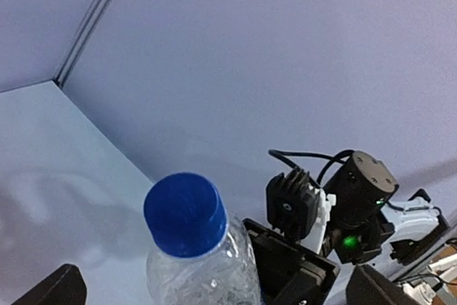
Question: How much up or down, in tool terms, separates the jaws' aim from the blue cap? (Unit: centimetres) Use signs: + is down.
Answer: -0.5

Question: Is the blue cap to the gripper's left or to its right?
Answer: left

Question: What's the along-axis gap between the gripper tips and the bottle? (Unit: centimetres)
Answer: 2.9

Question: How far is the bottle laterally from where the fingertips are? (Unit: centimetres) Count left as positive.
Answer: +0.6

